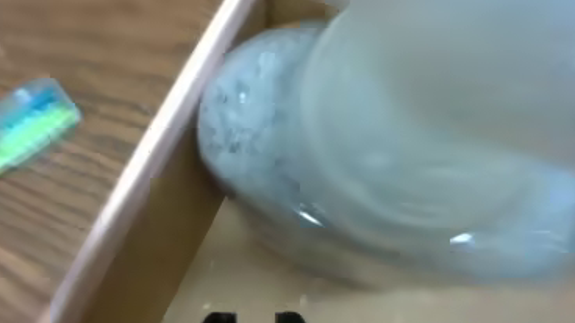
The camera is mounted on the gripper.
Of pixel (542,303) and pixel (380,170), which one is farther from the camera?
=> Pixel (542,303), it's more distant.
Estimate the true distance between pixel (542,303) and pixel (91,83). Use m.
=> They're about 0.199m apart.
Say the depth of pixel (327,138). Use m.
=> Maybe 0.094m.
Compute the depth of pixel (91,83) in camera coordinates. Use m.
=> It's roughly 0.213m from the lens.
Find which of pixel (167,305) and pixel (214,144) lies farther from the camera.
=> It's pixel (167,305).
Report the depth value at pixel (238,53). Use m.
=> About 0.107m from the camera.
